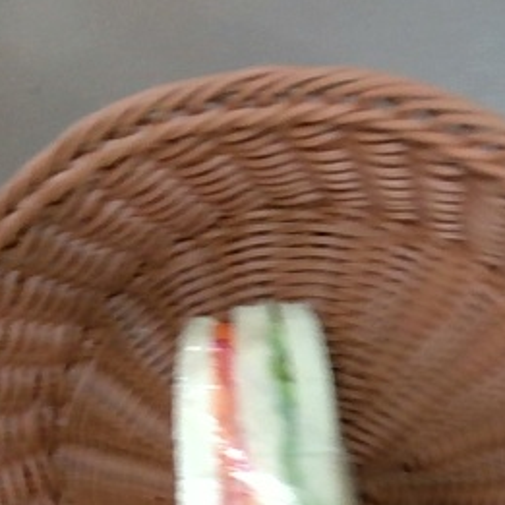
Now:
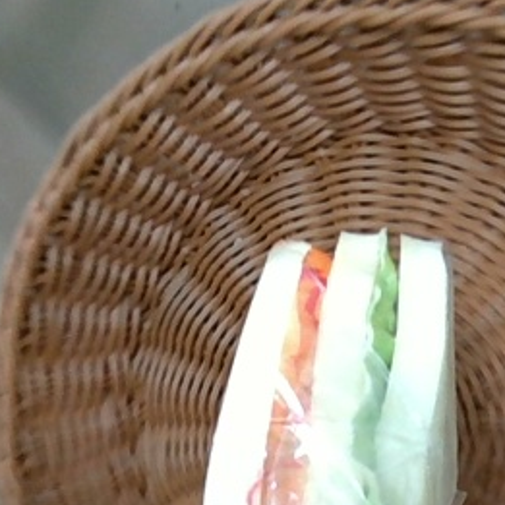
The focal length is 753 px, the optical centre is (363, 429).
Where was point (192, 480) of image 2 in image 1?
out of view
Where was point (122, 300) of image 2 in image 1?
[32, 404]
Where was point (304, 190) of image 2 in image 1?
[200, 271]
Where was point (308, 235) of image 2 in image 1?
[208, 307]
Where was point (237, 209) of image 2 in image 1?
[133, 296]
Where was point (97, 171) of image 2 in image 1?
out of view
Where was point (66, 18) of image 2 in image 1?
out of view
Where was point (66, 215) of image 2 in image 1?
out of view
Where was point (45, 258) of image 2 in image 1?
out of view
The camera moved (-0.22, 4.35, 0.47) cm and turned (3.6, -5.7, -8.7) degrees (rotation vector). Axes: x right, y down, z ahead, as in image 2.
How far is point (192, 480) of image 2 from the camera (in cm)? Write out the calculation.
In image 1: out of view, so can't triangulate
Depth ≈ 32.0 cm
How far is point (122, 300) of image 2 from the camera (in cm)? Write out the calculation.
In image 1: (32, 404)
Lens distortion: small
With the camera's turn undone = (32, 404) rotated by (-3.6, 5.7, 8.7) degrees = (122, 409)
Disparity in y = 409 - 300 = 109 px
Pixels from centre = 409 - 429 = -20 px
Depth = (focal length × move down - pixels from centre × move ahead) / disparity = (753 × 4.35 - (-20) × 0.47) / 109 = (3275.55 - (-9.4)) / 109 = 3284.95 / 109 = 30.1 cm
